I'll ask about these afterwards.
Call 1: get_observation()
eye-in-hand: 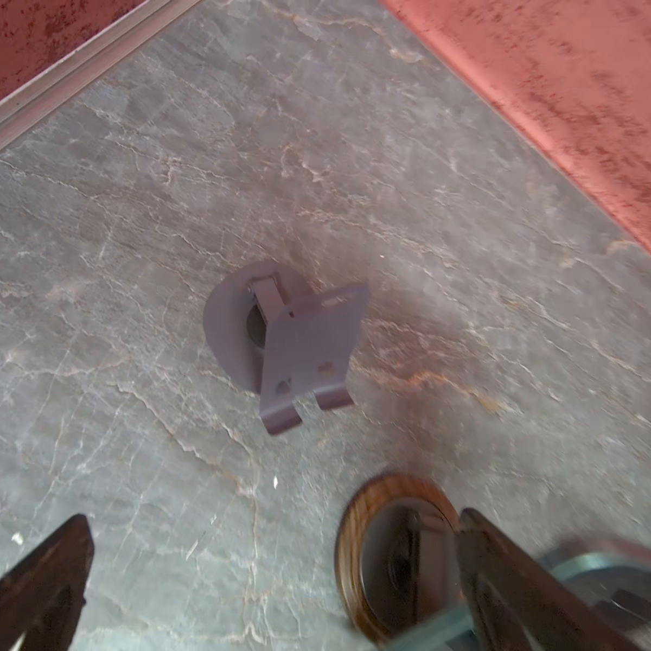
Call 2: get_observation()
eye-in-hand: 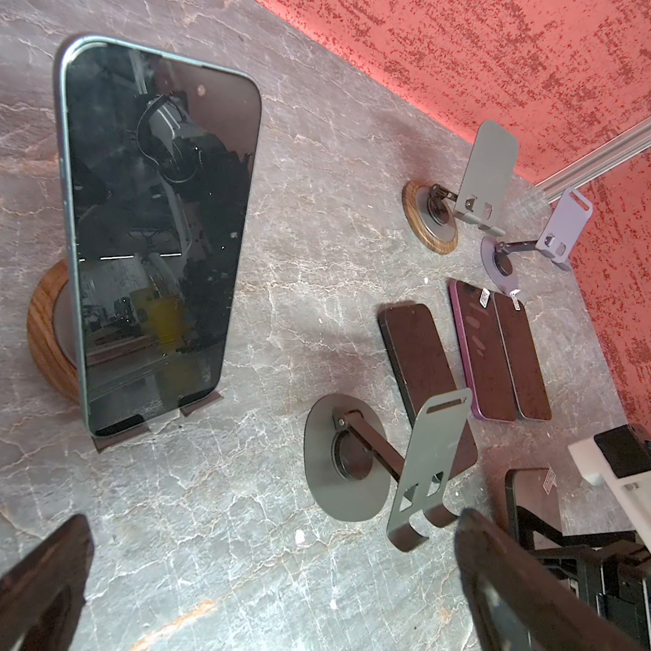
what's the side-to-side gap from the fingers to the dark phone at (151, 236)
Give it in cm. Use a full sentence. The left-right offset of the dark phone at (151, 236) with respect to the end effector is 4 centimeters to the left.
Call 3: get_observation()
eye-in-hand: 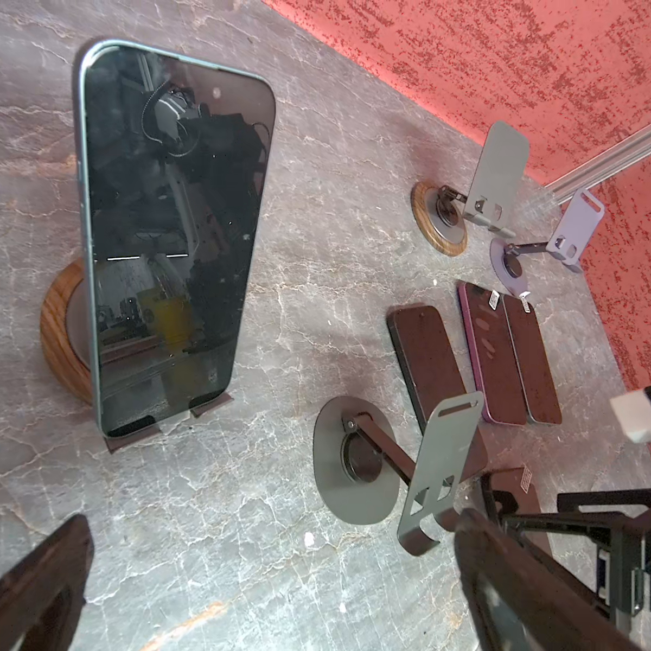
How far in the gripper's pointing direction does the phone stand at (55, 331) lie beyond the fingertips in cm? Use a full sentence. The forward distance from the fingertips along the tool axis to the phone stand at (55, 331) is 11 centimeters.
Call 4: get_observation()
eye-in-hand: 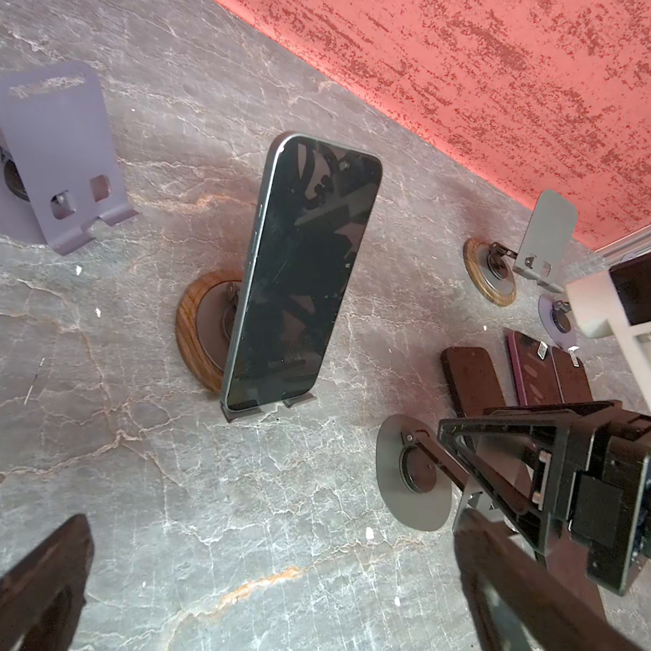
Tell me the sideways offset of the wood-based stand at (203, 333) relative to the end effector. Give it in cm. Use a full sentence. With respect to the gripper tips, the lateral displacement of the wood-based stand at (203, 333) is 4 centimeters to the left.
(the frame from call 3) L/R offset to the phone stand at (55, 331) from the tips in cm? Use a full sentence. The side offset from the fingertips to the phone stand at (55, 331) works out to 11 centimeters to the left.
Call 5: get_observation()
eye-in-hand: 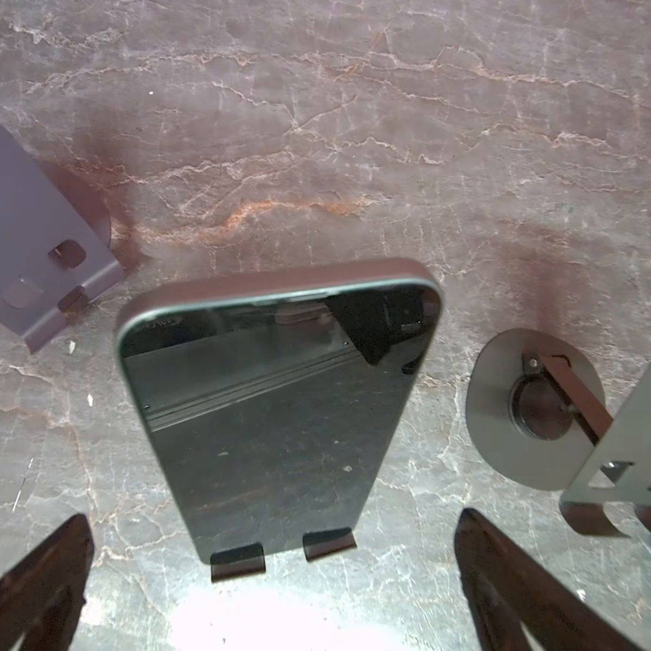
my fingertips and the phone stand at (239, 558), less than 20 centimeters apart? yes
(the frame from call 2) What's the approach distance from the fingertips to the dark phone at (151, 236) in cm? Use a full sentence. The forward offset of the dark phone at (151, 236) from the gripper's fingertips along the gripper's pointing direction is 7 centimeters.
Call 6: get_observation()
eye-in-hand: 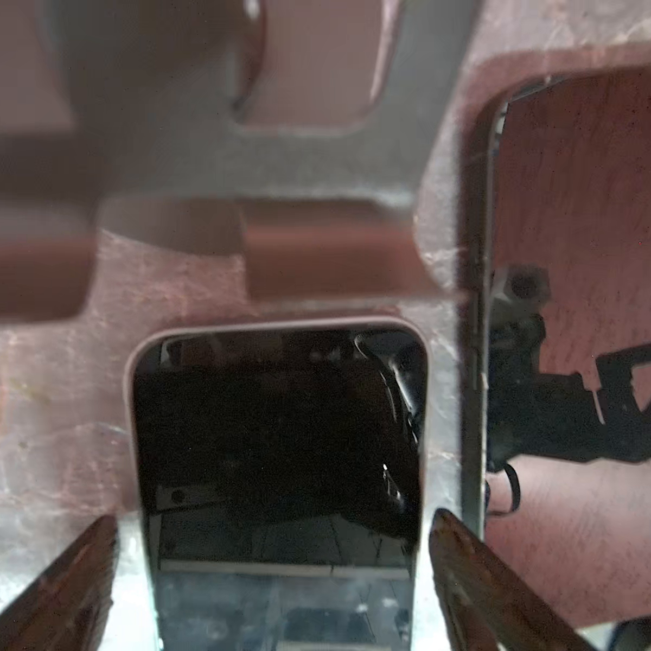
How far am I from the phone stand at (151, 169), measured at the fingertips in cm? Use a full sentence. From the end effector fingertips to the phone stand at (151, 169) it is 9 centimeters.
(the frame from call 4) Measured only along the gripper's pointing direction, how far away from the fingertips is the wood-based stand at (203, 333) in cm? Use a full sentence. Projected onto the approach axis, the distance from the fingertips to the wood-based stand at (203, 333) comes to 16 centimeters.
